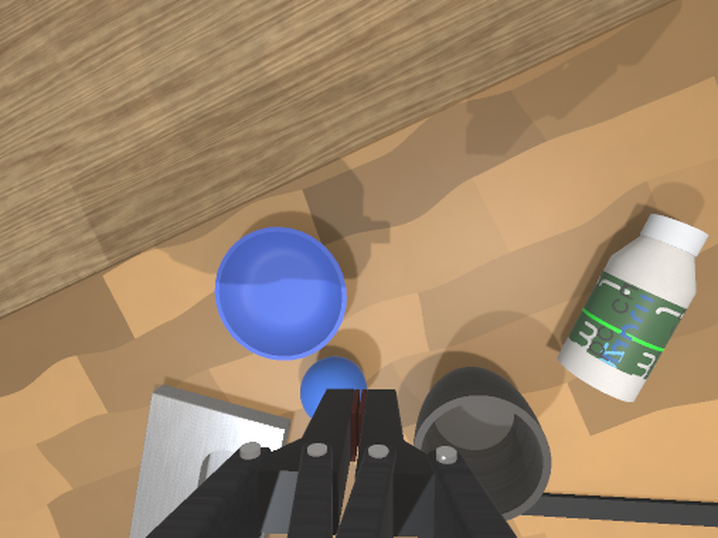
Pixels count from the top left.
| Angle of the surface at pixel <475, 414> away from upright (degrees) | 90° |
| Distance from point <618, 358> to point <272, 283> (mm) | 213 mm |
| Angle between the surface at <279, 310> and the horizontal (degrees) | 0° |
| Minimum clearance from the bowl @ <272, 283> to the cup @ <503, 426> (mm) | 69 mm |
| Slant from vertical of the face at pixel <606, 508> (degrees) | 90° |
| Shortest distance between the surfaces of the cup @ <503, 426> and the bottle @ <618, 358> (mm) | 29 mm |
